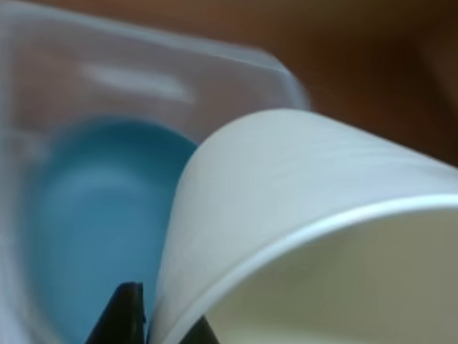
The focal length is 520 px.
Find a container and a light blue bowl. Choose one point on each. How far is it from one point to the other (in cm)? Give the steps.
Container: pixel (57, 66), depth ≈ 37.1 cm
Light blue bowl: pixel (103, 184), depth ≈ 41.1 cm
Gap in the image plane ≈ 9.2 cm
Depth gap = 41.1 − 37.1 = 4.0 cm
Straight-line distance = √(gap in the image plane² + depth gap²) = √(9.2² + 4.0²) = 10.0 cm
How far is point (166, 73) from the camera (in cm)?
40.6
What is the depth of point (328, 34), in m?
0.829
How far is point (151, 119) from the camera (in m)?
0.446
